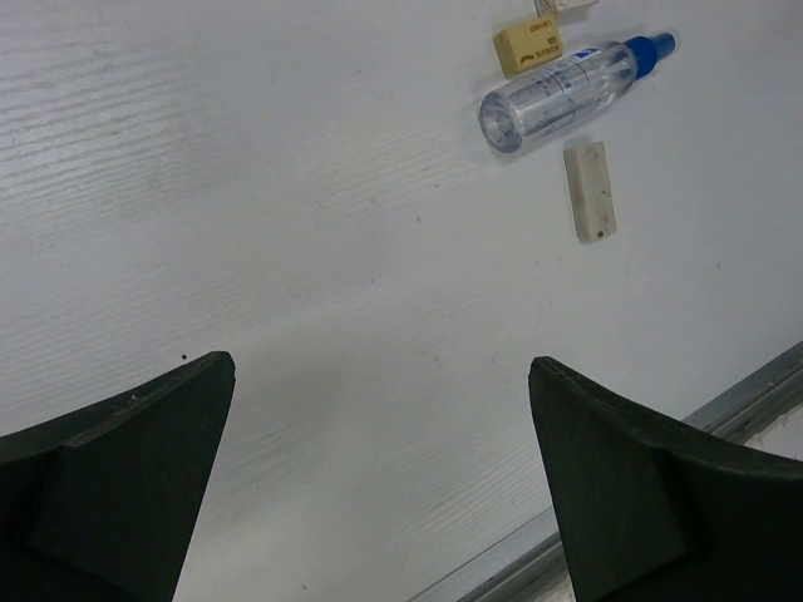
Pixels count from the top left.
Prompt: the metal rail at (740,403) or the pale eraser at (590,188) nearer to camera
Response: the pale eraser

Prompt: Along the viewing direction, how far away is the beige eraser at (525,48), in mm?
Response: about 249 mm

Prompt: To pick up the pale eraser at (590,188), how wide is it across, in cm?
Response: about 2.3 cm

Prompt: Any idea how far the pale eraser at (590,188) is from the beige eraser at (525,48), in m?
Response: about 0.083 m

